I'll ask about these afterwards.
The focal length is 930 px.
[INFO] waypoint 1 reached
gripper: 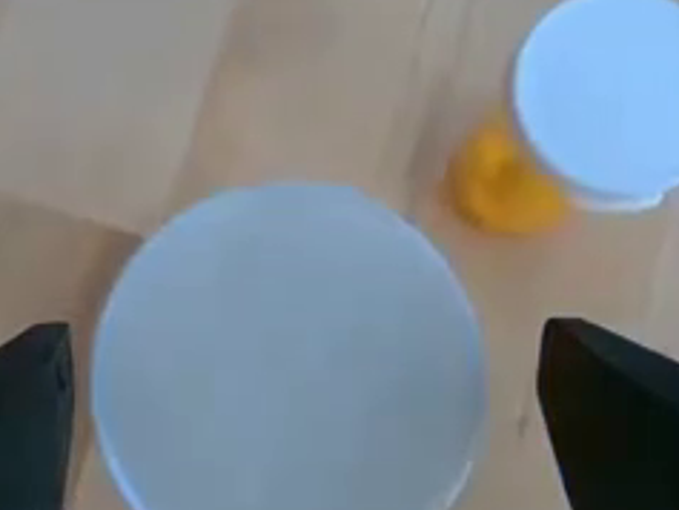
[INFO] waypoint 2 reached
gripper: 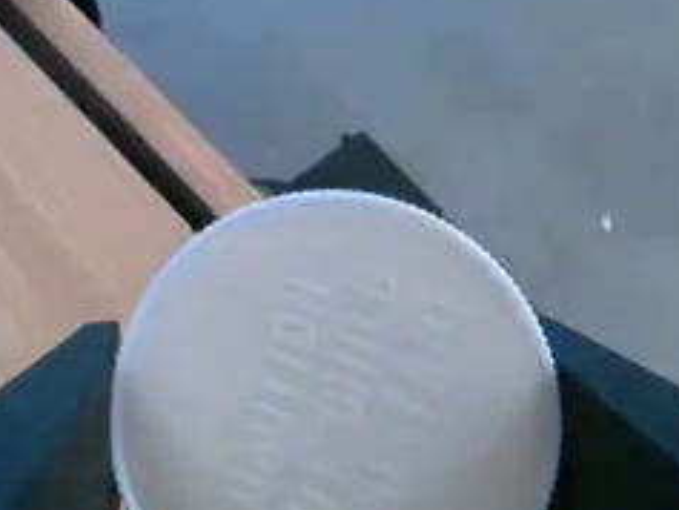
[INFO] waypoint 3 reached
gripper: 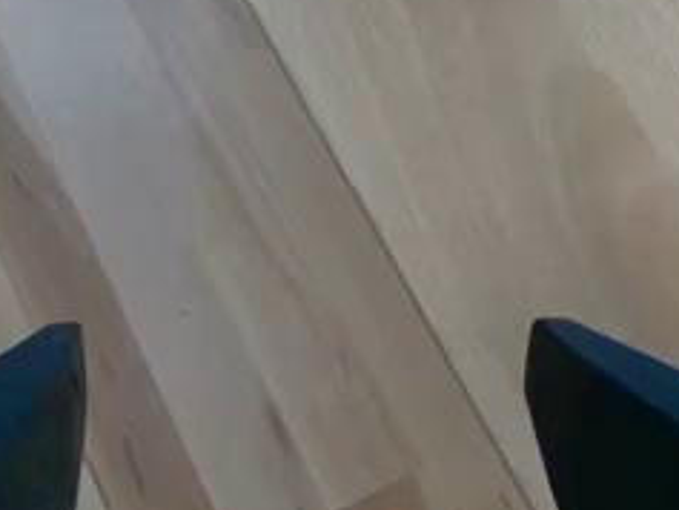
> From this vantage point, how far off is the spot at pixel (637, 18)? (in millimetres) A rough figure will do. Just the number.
275
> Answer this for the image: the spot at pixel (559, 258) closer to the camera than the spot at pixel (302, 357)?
yes
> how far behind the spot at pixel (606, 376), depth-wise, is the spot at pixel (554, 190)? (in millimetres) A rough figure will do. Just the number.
177
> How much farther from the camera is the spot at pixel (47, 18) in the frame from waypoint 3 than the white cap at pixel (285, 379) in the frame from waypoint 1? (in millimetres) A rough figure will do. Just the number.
333
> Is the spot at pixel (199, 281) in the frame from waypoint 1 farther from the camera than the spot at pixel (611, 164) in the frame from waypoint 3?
no
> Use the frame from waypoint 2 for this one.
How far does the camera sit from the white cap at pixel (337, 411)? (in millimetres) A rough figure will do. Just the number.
97
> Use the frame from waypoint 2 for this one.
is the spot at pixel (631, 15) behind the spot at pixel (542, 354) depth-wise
yes
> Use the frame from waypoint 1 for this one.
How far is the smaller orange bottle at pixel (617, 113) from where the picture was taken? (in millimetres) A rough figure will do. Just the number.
115
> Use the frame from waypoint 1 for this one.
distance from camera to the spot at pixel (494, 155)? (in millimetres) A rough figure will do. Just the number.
162
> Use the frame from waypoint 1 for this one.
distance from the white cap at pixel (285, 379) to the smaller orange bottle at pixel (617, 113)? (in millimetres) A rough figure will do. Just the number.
51
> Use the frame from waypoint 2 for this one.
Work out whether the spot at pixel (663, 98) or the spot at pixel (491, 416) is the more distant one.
spot at pixel (663, 98)
